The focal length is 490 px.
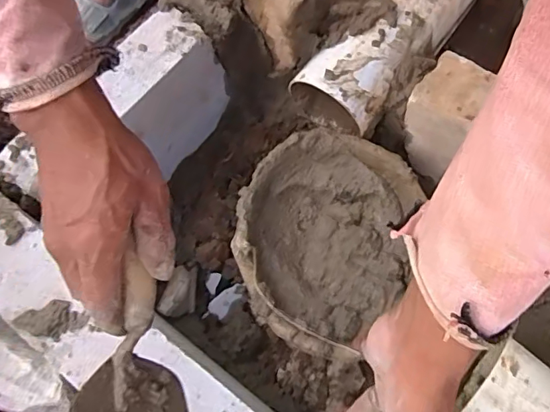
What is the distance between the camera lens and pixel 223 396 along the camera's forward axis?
445 millimetres

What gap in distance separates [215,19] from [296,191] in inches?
9.46

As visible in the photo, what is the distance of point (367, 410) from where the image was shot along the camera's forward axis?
40.0cm

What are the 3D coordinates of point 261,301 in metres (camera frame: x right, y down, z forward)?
(-0.013, 0.097, 0.540)

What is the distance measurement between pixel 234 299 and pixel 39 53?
468 mm

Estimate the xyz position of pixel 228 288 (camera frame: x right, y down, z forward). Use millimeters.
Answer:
(-60, 106, 684)

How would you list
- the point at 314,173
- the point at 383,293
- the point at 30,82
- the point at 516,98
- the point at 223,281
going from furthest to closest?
the point at 223,281 > the point at 314,173 > the point at 383,293 > the point at 30,82 > the point at 516,98

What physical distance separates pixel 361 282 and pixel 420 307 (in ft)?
0.880

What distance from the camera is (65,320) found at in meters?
0.470

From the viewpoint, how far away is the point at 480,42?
747 millimetres

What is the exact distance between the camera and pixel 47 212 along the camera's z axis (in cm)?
30.4

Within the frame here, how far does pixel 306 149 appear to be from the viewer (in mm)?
598

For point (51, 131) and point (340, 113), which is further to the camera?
point (340, 113)

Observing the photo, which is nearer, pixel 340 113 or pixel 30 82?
pixel 30 82

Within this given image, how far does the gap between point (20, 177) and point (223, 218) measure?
11.19 inches

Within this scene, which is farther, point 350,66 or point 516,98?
point 350,66

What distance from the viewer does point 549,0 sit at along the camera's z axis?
0.186 m

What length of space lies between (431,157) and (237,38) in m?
0.298

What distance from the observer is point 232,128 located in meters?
0.743

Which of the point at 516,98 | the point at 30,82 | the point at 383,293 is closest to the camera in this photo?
the point at 516,98

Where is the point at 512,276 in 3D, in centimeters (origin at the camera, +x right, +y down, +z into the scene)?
(12.1, 3.5, 24.7)

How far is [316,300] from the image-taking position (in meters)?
0.576

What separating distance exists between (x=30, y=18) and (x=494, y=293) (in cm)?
28.5
